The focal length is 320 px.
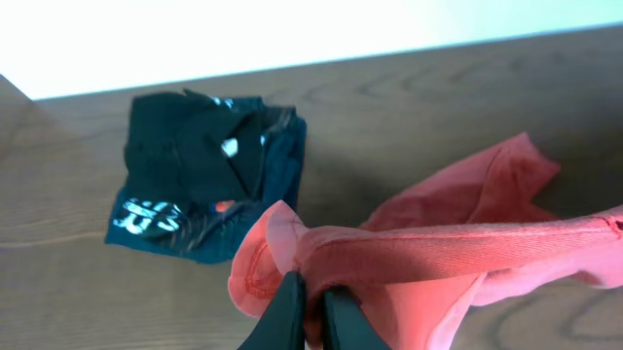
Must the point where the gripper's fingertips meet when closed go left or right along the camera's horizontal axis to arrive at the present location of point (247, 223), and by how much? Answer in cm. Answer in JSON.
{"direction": "left", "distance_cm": 9.3}

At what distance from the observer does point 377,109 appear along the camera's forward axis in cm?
61.9

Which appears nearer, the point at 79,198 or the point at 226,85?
the point at 79,198

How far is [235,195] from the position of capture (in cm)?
43.5

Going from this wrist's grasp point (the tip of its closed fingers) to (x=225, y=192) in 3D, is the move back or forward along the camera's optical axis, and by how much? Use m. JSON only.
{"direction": "forward", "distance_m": 0.338}

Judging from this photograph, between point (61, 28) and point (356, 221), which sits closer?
point (356, 221)

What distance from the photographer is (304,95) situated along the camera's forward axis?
650 mm

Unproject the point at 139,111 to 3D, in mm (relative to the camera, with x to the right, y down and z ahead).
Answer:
(-261, -97, 472)

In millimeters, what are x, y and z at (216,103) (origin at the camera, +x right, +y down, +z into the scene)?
(-158, -117, 513)

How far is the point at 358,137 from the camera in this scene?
1.928ft

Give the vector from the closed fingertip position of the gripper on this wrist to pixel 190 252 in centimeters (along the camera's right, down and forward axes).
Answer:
(-16.9, 7.2, 34.0)

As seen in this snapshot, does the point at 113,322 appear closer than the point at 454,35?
Yes

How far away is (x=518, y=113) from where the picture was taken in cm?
59.3

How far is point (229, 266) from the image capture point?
48.1 centimetres

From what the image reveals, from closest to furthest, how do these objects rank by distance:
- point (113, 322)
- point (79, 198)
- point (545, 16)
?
point (113, 322)
point (79, 198)
point (545, 16)

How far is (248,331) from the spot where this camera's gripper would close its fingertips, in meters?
0.40

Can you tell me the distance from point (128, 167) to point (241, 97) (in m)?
0.27

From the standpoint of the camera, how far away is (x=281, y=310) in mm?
68

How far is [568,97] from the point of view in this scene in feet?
1.98

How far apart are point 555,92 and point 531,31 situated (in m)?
0.18

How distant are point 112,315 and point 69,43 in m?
0.51

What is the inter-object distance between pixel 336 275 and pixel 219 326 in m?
0.41

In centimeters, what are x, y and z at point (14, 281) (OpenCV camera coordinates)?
(-47.0, 16.7, 49.2)

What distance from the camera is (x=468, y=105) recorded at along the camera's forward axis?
61.0cm

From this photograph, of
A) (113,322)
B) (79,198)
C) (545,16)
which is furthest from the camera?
(545,16)

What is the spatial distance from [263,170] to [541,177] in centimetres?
45.4

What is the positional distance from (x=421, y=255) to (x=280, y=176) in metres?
0.39
